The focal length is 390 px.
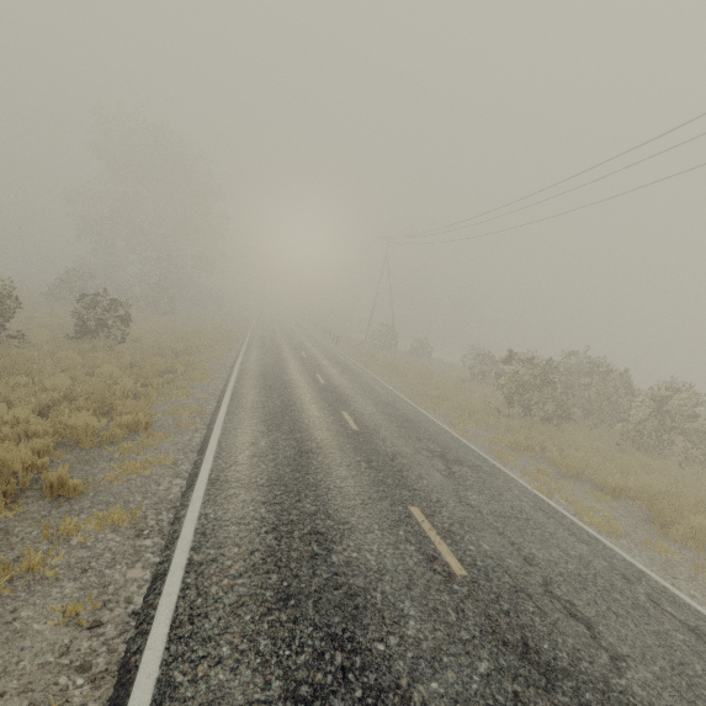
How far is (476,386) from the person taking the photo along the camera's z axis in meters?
23.6

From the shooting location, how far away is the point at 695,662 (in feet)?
15.5

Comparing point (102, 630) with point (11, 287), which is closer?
point (102, 630)

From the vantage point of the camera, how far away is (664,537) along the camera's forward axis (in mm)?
8435

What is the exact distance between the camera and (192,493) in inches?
257

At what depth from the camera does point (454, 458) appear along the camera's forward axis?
10.3 meters

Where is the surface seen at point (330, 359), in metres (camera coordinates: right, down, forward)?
(-1.40, 0.36, 24.94)

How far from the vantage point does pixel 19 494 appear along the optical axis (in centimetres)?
592

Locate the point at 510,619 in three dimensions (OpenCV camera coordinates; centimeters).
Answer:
(185, 312, 478)

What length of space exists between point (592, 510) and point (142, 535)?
30.0ft

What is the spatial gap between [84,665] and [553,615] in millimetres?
5060

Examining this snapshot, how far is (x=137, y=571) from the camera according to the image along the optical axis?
4.82 meters

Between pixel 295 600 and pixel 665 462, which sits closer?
pixel 295 600

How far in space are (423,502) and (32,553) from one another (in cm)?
569

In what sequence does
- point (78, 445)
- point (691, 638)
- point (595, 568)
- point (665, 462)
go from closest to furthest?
point (691, 638) → point (595, 568) → point (78, 445) → point (665, 462)

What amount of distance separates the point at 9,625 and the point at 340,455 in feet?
19.4

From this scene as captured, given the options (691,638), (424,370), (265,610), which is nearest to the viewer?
(265,610)

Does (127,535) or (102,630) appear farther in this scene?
(127,535)

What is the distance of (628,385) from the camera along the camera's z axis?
17.0m

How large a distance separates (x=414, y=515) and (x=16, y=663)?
5147mm

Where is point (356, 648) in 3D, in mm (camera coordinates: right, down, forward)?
(36, 2913, 4022)
